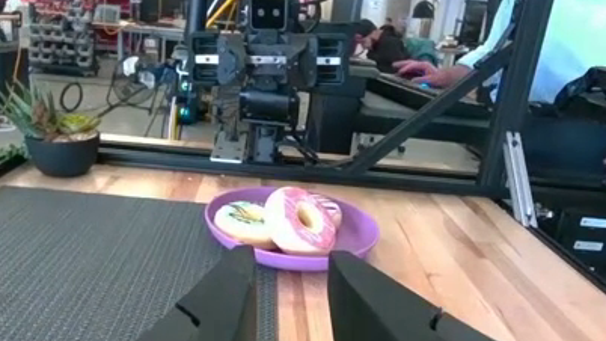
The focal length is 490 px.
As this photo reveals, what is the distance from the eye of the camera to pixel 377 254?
22.45 inches

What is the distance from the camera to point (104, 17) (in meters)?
4.425

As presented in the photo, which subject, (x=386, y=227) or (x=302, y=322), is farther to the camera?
(x=386, y=227)

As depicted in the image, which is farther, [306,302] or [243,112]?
[243,112]

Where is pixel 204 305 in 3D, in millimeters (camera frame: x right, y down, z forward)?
(-15, 21, 74)

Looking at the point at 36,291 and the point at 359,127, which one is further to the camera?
the point at 359,127

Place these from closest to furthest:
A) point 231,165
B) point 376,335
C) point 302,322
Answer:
point 376,335, point 302,322, point 231,165

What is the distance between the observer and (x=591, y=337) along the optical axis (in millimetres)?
468

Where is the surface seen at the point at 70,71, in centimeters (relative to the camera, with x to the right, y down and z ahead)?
(-224.5, -95.3, 451.9)

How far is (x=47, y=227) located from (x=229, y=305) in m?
0.518

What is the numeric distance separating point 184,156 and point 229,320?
29.21 inches

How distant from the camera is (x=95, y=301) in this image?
406 millimetres

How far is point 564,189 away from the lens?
84.3cm

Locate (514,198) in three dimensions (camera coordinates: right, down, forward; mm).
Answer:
(316, 43, 768)

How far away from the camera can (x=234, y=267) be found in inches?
3.60

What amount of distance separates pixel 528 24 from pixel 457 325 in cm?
78.4

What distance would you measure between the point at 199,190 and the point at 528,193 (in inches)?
19.21

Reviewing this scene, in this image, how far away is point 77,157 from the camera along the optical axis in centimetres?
67.2

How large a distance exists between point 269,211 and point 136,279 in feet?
0.514

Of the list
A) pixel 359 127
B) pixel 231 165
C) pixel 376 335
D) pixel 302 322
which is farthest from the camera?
pixel 359 127

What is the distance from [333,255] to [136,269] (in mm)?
403

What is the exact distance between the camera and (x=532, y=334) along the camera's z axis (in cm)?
45.5

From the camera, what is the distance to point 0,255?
0.448 m
